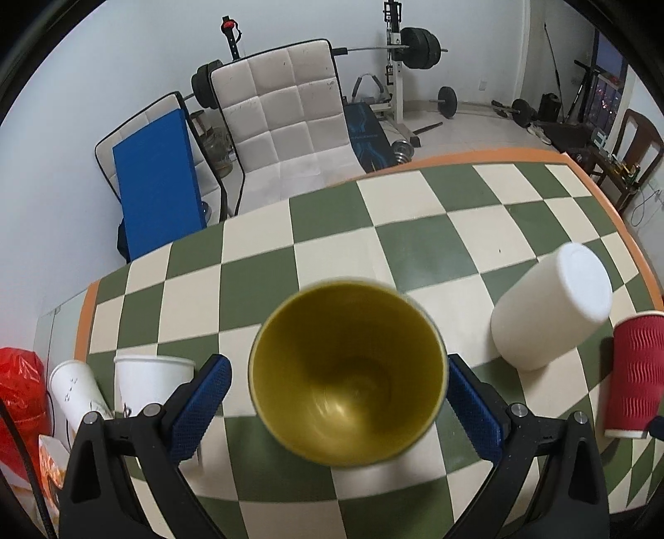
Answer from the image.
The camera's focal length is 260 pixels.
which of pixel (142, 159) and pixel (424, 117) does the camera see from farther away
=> Pixel (424, 117)
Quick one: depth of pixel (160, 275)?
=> About 25 centimeters
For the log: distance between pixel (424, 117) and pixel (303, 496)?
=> About 232 centimeters
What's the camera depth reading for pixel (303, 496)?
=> About 14 centimeters
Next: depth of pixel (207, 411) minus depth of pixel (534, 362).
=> About -6 centimeters
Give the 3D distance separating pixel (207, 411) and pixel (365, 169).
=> About 124 centimeters
